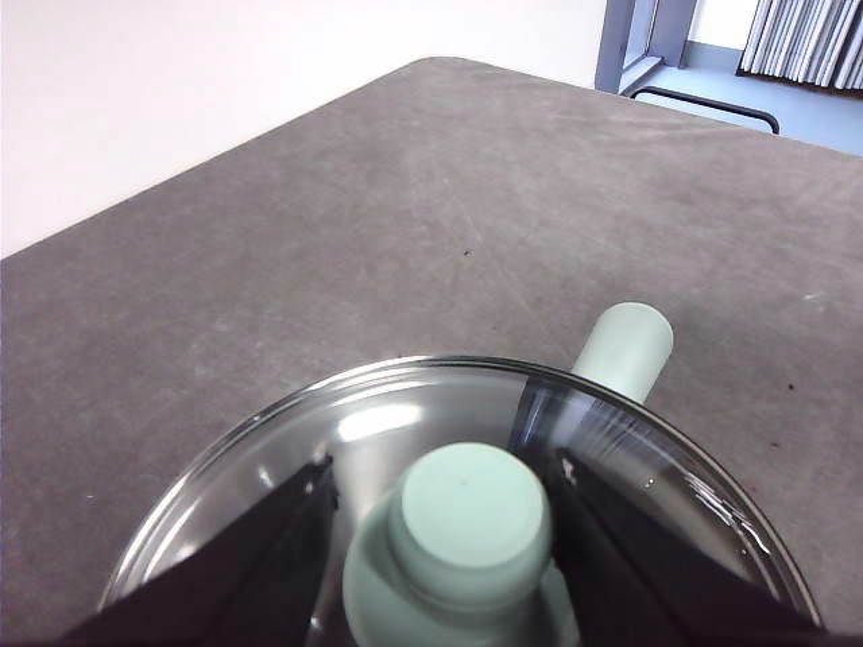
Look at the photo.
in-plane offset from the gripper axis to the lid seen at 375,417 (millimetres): left 21 / down 21
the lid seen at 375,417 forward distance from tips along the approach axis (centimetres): 6
